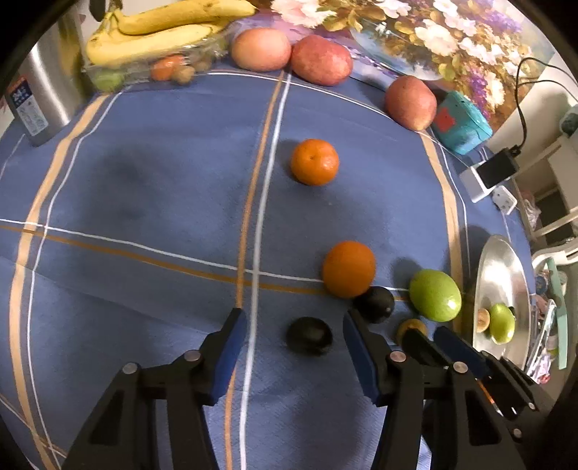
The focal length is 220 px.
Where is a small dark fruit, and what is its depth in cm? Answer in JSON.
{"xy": [310, 337], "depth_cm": 11.7}
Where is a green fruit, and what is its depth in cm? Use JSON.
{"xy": [434, 293], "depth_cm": 14.0}
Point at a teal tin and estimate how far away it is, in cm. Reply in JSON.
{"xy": [460, 126], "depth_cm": 21.8}
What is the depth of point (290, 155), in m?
0.171
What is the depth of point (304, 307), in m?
0.141
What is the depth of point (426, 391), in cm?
6.2
